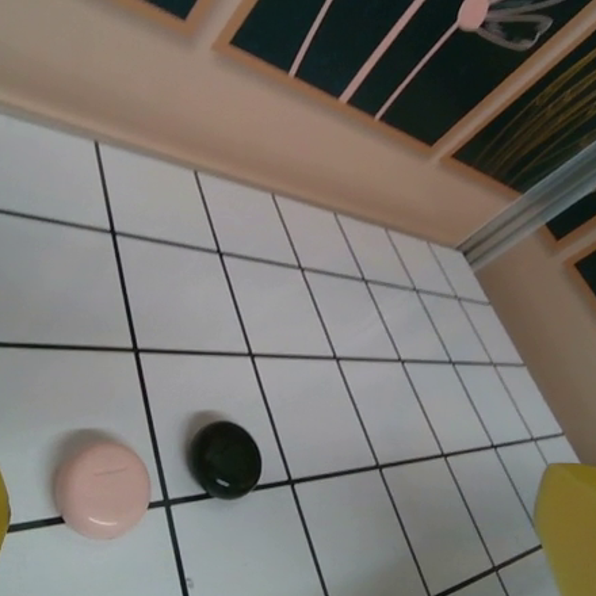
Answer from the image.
Left or right: which direction should I push the pink case at (103,484) to widen its gap from the photo's centre line?
left

Suppose another picture is butted against this photo's left edge. Is the pink case at (103,484) nearer that shared border than the opposite edge?
yes

